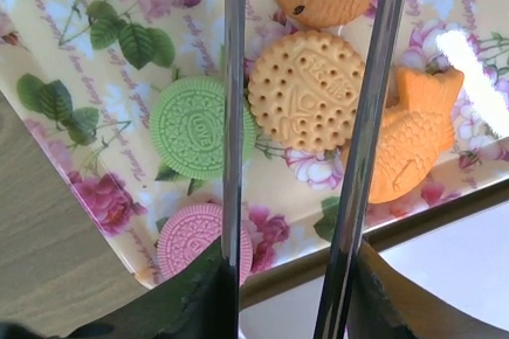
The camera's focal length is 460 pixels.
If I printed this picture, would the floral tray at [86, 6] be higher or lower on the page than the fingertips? Higher
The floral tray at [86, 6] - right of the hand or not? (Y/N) N
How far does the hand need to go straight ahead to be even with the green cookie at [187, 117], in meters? 0.060m
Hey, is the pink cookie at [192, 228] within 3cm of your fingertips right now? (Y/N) N
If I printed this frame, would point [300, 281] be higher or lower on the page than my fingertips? Lower
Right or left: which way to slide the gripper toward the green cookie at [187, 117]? Left
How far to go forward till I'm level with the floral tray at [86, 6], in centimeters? 8.7cm
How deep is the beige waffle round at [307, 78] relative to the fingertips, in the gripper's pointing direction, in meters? 0.062m
